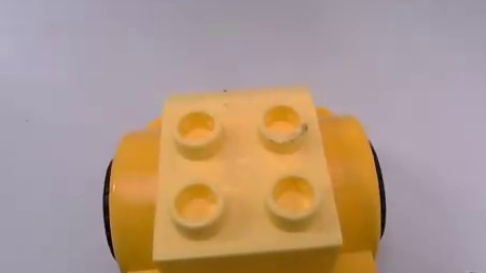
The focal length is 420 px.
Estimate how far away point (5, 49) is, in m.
0.161
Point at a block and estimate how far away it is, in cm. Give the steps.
Pixel: (247, 221)
Opposite edges: (157, 196), (331, 184)
Size in the image = √((331 − 157)² + (196 − 184)²) = 174 px
True size ≈ 3.1 cm
Distance from the camera = focal length × true size ÷ size in the image = 420 × 3.1 ÷ 174 = 7.5 cm
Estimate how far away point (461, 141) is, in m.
0.130
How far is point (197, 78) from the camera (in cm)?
14.9
